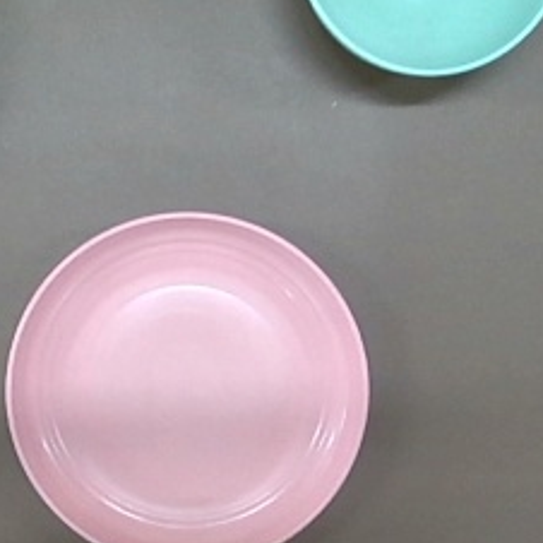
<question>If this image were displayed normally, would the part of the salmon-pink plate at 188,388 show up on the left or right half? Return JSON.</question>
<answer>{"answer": "left"}</answer>
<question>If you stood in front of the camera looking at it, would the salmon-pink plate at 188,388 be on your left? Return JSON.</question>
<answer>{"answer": "no"}</answer>
